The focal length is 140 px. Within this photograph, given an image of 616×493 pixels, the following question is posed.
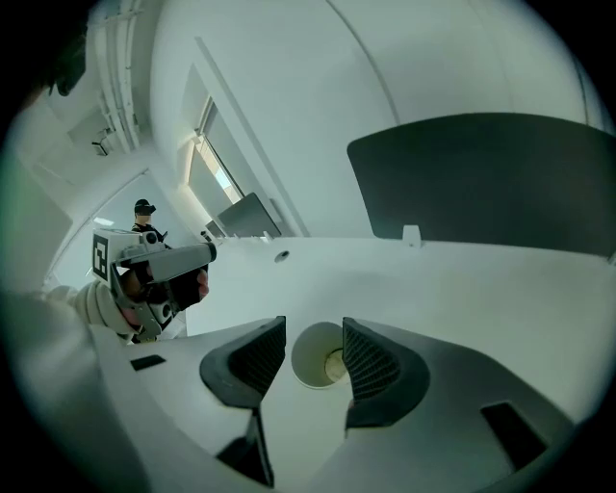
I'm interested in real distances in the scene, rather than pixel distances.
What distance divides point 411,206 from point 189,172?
238.8cm

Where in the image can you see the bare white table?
[463, 288]

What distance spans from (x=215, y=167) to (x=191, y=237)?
1433 millimetres

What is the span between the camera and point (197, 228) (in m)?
1.990

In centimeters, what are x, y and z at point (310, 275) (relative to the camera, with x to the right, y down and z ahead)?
(-0.6, 7.7, 40.8)

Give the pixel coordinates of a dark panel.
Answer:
(481, 183)

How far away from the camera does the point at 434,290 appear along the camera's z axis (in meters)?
0.216

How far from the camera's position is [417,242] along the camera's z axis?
0.957ft

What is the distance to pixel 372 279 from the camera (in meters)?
0.305

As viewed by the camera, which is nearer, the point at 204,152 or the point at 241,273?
the point at 241,273

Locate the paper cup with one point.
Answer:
[319, 358]

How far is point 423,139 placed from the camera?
16.6 centimetres

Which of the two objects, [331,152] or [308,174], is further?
[308,174]

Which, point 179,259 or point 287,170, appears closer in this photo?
point 179,259

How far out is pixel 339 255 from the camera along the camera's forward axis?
419 millimetres

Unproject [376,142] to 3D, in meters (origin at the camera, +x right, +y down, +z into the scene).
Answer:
(0.113, -0.187, 0.211)

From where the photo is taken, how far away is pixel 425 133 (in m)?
0.157

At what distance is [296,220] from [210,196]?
1.590 m

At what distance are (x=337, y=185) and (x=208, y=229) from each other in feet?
7.213

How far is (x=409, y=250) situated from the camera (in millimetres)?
309
